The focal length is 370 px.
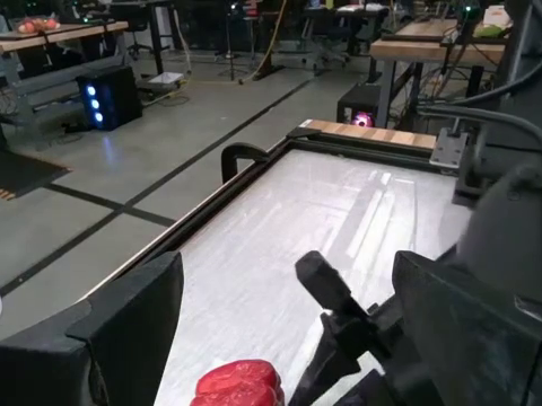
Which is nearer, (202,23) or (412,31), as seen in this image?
(412,31)

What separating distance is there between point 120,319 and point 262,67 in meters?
4.928

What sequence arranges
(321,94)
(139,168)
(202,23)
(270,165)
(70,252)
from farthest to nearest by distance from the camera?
(202,23)
(321,94)
(139,168)
(70,252)
(270,165)

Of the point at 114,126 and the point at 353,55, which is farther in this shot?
the point at 353,55

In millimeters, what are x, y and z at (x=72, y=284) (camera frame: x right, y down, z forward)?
(-926, 382, 1652)

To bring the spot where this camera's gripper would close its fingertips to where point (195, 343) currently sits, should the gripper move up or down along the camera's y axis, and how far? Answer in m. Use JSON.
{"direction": "down", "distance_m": 0.132}

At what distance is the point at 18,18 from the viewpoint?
3171mm

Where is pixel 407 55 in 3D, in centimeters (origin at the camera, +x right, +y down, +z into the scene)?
(65.3, -71.0, 178.9)

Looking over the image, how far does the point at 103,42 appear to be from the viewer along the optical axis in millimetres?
3424

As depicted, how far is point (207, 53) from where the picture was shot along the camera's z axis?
17.235 feet

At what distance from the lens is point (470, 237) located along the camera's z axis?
0.209 meters

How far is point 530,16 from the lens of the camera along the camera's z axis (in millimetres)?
306

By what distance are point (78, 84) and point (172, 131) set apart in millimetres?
957

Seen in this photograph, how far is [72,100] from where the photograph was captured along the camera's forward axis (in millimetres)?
3388

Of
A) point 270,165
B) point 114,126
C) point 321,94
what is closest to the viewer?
point 270,165

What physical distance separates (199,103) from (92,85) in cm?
108.8

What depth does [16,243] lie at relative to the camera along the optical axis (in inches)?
76.26

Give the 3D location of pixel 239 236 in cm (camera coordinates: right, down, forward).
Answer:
(-4.7, 5.0, 54.8)

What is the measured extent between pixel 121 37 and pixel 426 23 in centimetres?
266.2

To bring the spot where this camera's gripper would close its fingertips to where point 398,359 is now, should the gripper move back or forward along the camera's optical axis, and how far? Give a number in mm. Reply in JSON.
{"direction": "forward", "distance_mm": 156}

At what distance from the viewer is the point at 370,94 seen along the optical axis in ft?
7.587

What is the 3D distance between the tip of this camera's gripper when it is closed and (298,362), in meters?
0.295

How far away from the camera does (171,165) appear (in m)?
2.704

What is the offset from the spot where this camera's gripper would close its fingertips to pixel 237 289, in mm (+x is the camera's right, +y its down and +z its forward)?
(-47, 88, 345)

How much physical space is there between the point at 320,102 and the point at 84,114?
2332 mm

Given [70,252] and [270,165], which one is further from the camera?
[70,252]

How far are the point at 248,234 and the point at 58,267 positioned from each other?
160.5 cm
